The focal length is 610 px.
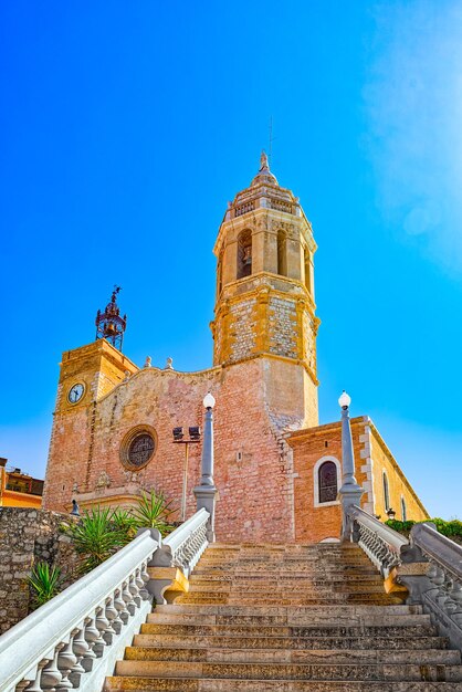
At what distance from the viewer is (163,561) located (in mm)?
7223

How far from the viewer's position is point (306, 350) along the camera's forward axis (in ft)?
77.3

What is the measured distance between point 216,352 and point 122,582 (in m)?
19.3

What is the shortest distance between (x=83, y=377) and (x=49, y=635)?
25.5m

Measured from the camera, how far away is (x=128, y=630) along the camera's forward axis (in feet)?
18.6

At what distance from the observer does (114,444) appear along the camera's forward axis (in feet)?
82.8

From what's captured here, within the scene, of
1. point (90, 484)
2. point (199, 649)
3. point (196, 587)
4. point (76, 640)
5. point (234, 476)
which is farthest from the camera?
point (90, 484)

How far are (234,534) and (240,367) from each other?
19.8ft

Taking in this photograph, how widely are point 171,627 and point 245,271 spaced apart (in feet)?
67.1

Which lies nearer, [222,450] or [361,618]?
[361,618]

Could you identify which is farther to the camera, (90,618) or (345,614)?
(345,614)

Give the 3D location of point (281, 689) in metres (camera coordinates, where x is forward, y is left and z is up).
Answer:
(4.85, -0.40, -2.71)

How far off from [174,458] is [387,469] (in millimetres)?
7765

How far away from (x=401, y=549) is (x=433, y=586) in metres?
0.67

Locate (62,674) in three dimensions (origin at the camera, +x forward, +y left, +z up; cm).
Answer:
(421, 116, -226)

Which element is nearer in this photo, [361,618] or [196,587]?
[361,618]

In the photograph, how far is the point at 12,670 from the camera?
3336mm

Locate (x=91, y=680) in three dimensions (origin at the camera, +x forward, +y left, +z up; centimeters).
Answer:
(459, 105, -250)

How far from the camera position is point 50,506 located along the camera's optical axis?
26016 mm

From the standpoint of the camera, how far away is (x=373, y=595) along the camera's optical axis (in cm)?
713

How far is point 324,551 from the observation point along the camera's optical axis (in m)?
9.83

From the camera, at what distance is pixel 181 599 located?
23.6ft

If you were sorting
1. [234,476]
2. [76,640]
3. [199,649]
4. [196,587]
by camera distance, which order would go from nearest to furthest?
[76,640], [199,649], [196,587], [234,476]
